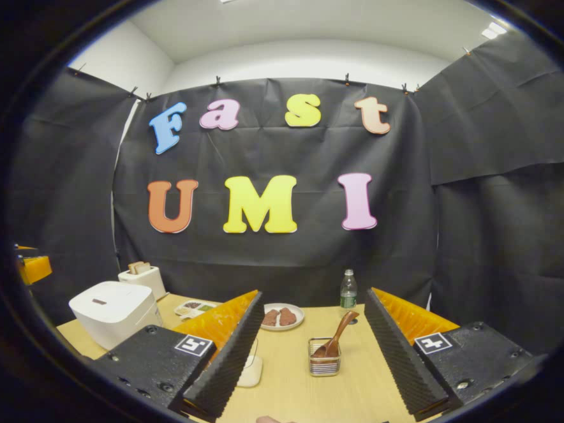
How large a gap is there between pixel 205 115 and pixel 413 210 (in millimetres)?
1279

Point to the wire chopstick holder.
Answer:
(323, 364)

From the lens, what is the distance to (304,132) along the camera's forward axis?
98.7 centimetres

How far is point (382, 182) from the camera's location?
2.927 feet

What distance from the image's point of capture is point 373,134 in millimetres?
955

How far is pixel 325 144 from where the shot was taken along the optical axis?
975 mm

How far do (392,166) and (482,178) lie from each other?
0.473m

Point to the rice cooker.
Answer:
[113, 304]

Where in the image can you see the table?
(297, 394)

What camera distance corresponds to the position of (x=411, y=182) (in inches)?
35.12

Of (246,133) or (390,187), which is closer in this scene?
(390,187)

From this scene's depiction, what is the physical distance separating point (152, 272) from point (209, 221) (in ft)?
1.328

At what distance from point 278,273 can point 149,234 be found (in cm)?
70.3

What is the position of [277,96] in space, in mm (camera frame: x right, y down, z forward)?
(-53, -755, 1015)

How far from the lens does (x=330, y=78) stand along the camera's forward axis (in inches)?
40.27

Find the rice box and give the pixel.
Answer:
(251,370)

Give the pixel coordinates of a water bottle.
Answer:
(349, 289)

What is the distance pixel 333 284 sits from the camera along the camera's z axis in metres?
0.877

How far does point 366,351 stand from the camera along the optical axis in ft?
1.326

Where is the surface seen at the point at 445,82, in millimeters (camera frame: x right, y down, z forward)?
(865, -844, 624)

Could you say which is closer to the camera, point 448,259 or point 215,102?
point 448,259

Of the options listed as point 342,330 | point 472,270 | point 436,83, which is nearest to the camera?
point 342,330
